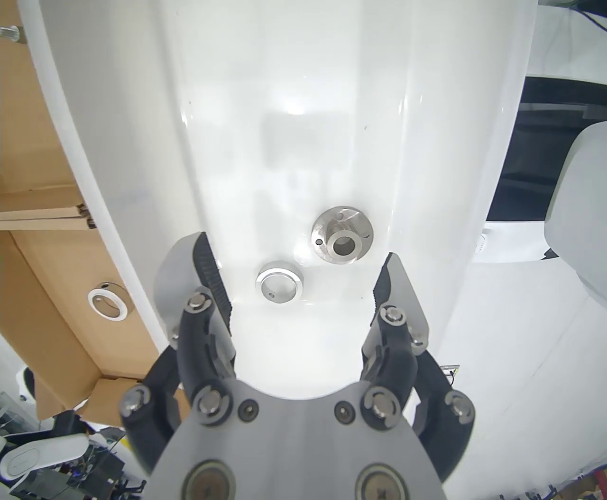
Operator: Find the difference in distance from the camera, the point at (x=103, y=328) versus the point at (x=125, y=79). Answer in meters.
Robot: ~0.143 m
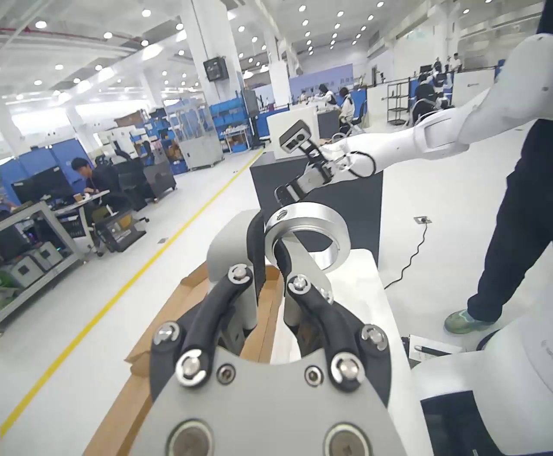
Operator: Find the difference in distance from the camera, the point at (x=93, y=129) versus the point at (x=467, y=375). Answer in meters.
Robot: ~5.454 m
